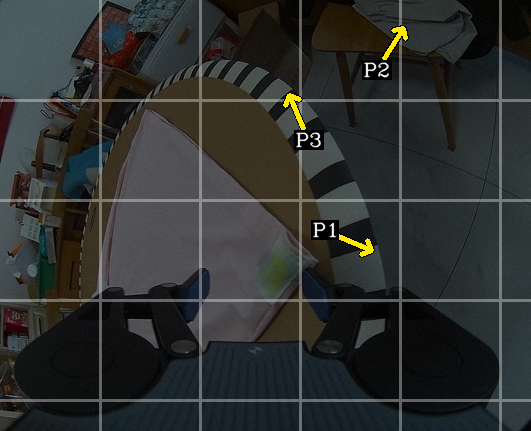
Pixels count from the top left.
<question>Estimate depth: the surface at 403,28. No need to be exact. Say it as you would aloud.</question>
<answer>Thirty-seven centimetres.</answer>
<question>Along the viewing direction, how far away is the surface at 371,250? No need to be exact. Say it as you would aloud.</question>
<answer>Thirteen centimetres.</answer>
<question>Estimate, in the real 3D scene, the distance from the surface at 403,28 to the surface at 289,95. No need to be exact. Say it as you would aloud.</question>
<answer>Forty-nine centimetres.</answer>
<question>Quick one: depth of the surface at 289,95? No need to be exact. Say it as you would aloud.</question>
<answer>Nineteen centimetres.</answer>
